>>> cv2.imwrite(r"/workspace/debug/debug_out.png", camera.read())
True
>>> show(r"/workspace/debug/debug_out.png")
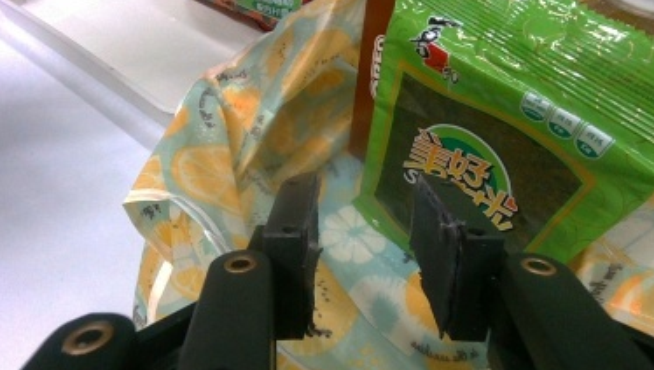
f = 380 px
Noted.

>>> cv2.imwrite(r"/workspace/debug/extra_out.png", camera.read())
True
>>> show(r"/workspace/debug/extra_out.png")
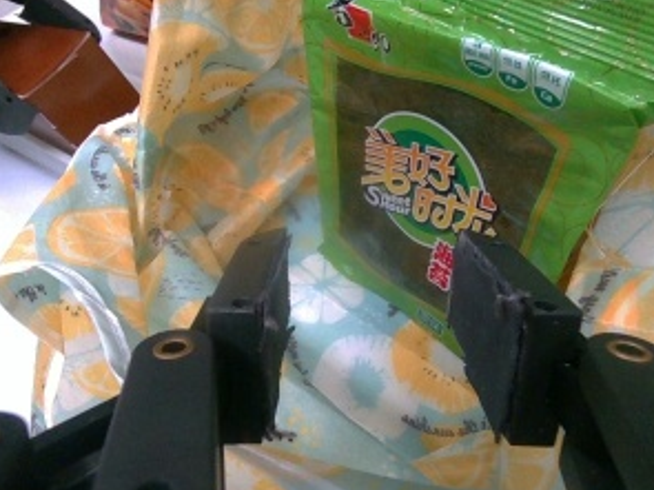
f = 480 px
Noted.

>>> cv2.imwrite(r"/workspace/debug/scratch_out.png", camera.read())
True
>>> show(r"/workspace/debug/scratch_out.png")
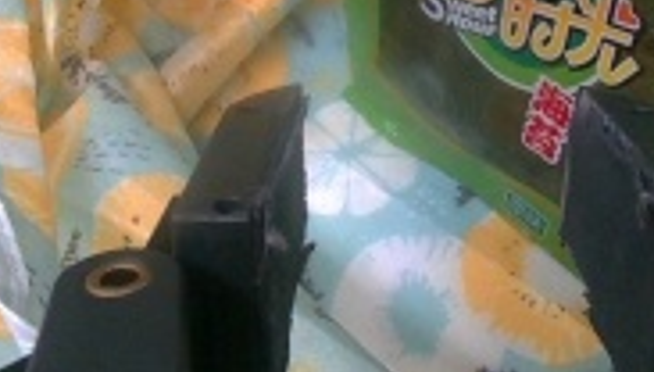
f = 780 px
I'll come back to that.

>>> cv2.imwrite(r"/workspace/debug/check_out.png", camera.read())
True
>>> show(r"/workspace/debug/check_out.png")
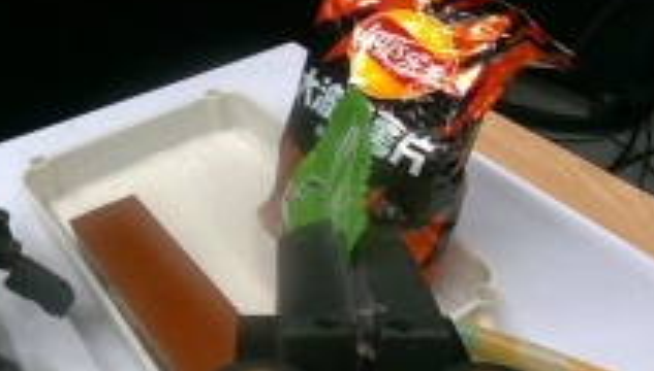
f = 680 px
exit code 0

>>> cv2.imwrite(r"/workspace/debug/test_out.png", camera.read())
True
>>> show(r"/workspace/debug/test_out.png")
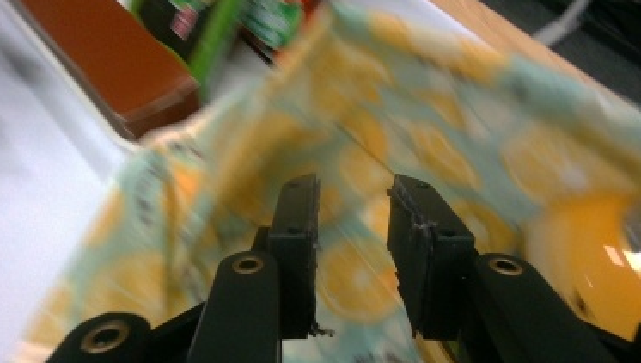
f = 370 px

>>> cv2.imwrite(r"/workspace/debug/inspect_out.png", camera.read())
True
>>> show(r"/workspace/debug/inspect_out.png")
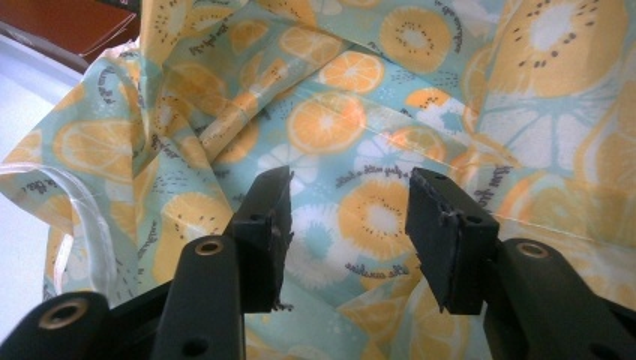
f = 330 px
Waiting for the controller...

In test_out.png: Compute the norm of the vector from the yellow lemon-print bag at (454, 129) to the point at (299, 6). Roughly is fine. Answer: 155 mm
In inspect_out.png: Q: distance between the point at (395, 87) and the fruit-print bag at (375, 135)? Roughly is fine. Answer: 45 mm
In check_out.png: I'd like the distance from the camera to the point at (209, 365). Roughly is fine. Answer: 327 mm
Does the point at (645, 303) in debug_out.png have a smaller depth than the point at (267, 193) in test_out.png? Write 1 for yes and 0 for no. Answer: 1
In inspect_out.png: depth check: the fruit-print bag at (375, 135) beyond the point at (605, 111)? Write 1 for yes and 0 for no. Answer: 1
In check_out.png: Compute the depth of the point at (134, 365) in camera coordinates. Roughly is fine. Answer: 400 mm
